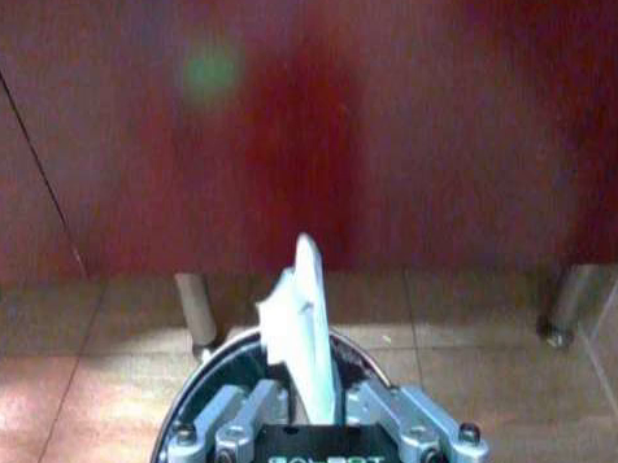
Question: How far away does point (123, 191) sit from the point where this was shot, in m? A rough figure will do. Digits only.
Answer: 0.51

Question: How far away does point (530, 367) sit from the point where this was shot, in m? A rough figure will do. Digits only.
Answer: 0.69

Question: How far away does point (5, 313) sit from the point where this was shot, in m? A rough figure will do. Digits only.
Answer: 0.82

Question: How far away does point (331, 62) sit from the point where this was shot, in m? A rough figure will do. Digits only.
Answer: 0.43

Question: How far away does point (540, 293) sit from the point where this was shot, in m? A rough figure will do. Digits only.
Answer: 0.78

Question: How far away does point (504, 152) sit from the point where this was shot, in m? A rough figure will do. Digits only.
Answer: 0.48

